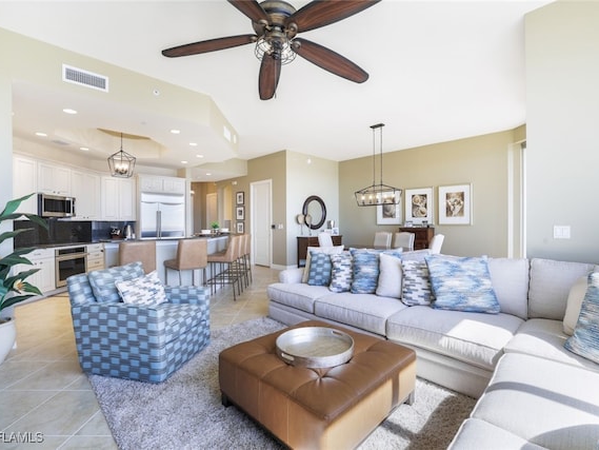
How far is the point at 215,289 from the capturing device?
492 cm

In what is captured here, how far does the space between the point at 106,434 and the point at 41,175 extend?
473cm

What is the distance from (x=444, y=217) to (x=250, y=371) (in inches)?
224

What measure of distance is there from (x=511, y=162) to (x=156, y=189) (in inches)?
291

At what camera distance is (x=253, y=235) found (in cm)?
773

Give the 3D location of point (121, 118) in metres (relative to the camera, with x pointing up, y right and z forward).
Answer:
(1.32, -2.20, 3.56)

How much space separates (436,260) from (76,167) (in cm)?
617

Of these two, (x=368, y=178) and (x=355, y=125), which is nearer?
(x=355, y=125)

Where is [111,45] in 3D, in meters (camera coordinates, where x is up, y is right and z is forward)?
(1.74, -1.82, 2.78)

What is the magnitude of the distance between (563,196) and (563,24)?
1387 mm

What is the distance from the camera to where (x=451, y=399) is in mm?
1853

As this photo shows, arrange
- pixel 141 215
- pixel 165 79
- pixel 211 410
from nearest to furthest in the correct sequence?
pixel 211 410 → pixel 165 79 → pixel 141 215

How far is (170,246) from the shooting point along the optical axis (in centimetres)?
459

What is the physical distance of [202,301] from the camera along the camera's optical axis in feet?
8.87

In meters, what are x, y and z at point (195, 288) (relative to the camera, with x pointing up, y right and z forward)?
(-0.61, -1.00, 2.74)

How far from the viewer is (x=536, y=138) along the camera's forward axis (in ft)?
7.73

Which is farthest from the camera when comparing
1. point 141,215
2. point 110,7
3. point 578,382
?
point 141,215

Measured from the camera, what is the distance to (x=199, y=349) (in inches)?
104

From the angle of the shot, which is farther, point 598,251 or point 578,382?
point 598,251

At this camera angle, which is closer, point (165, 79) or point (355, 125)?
point (165, 79)

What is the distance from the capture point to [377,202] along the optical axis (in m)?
5.41

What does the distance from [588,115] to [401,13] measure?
168 centimetres

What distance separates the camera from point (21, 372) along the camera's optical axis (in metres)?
2.35
